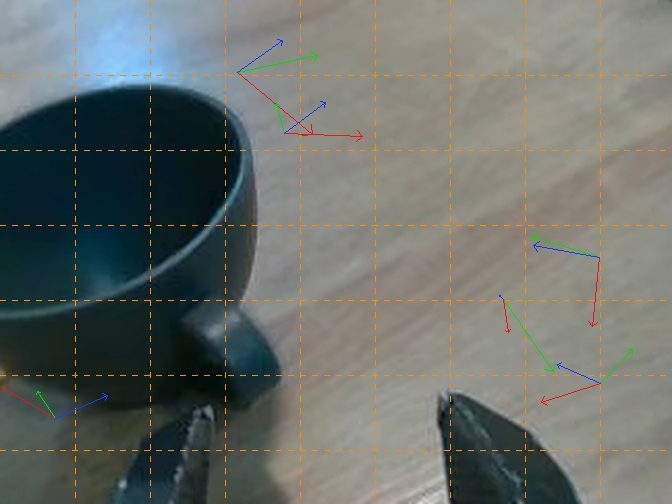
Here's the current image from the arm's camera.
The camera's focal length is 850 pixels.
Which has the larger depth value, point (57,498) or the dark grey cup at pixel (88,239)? The dark grey cup at pixel (88,239)
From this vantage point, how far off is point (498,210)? ~27.8 centimetres
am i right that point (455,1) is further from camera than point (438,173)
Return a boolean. True
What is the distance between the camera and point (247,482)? ~21.4 centimetres
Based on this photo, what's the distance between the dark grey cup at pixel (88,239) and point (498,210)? ~13.1 centimetres
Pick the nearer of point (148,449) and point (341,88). Point (148,449)
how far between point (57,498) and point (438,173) ~16.4 centimetres
